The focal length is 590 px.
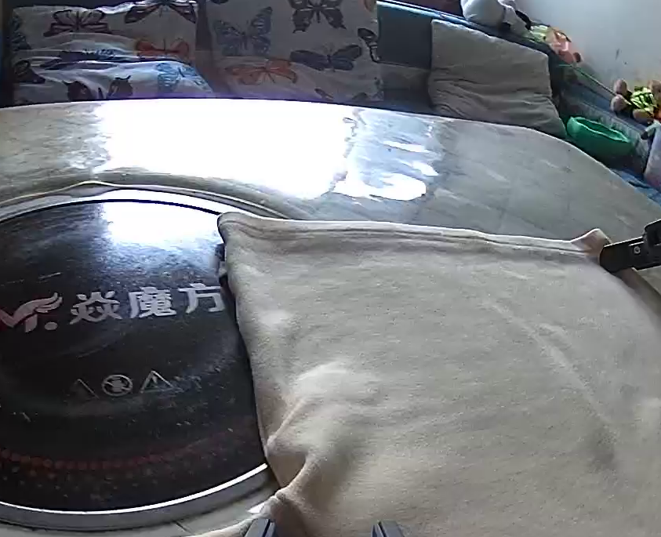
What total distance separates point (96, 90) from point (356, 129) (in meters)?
1.204

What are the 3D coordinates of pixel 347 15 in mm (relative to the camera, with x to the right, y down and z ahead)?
(61, -911, 1938)

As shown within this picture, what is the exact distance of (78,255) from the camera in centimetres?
28.8

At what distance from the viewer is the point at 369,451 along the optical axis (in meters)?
0.198

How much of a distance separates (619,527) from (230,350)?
0.175 meters

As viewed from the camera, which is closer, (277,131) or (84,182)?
(84,182)

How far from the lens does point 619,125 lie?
2.188 meters

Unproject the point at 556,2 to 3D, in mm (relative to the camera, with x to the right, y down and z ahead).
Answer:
(1153, -1453, 2679)

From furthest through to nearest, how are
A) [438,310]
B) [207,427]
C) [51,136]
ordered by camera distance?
[51,136]
[438,310]
[207,427]

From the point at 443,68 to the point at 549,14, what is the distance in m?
1.050

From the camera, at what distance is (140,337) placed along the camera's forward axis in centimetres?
24.2

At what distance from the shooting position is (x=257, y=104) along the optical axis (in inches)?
22.67

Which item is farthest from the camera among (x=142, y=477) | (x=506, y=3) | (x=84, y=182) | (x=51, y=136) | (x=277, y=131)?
(x=506, y=3)

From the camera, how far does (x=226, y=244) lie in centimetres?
31.4

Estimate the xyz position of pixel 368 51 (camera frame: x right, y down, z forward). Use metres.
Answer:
(0.137, -0.798, 2.017)

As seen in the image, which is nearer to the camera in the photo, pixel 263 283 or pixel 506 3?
pixel 263 283

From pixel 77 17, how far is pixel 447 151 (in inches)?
60.11

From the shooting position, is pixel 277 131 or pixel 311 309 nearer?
pixel 311 309

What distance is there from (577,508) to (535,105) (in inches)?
90.95

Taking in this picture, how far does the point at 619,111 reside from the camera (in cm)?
221.5

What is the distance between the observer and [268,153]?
453 mm

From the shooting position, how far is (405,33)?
2.153 meters

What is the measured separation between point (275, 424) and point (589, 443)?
0.438 feet
